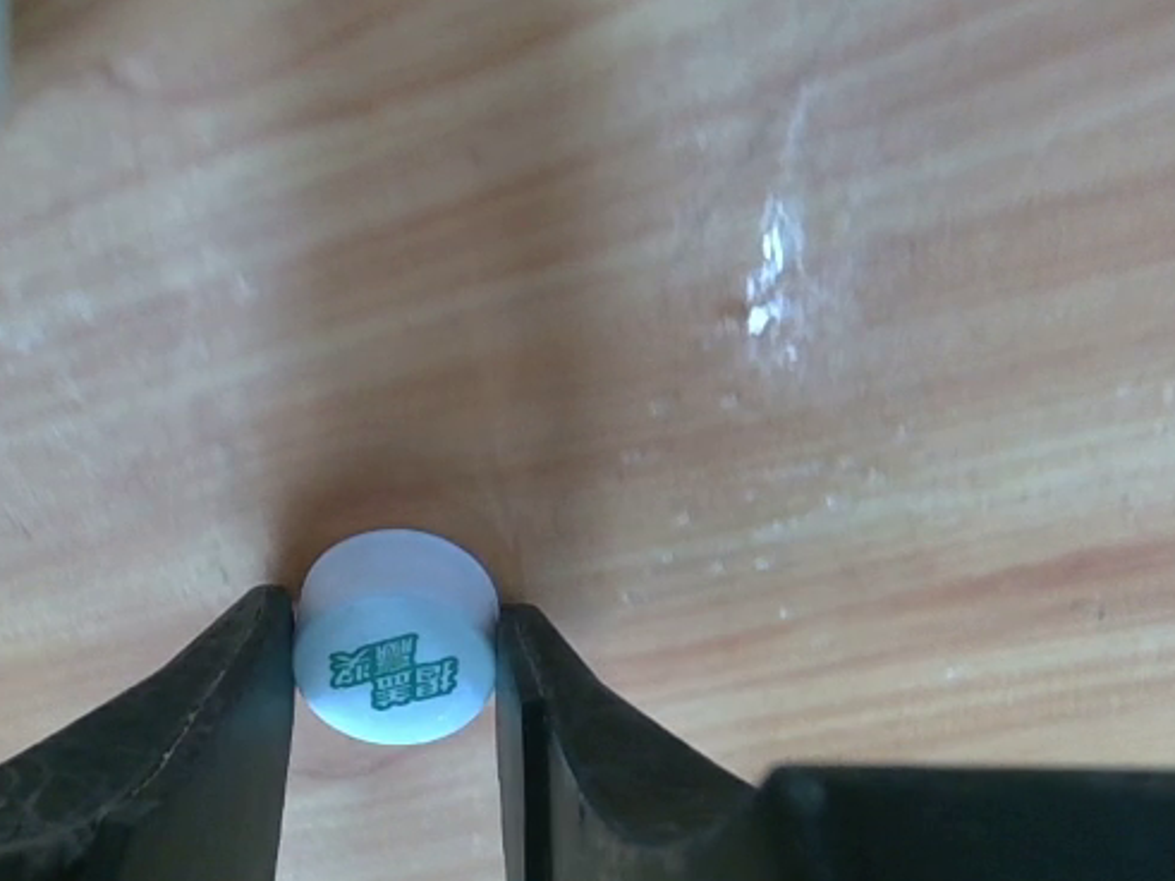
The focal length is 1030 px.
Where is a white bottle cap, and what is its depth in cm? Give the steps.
Pixel: (398, 604)
Endpoints: (391, 743), (399, 531)
Size in pixels = √((399 − 391)² + (743 − 531)²) = 212 px
Actual size ≈ 3.0 cm
Depth = focal length × actual size / size in pixels = 1030 × 3.0 / 212 = 14.6 cm
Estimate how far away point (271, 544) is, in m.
0.147
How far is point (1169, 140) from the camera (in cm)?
11.2
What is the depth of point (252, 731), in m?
0.114
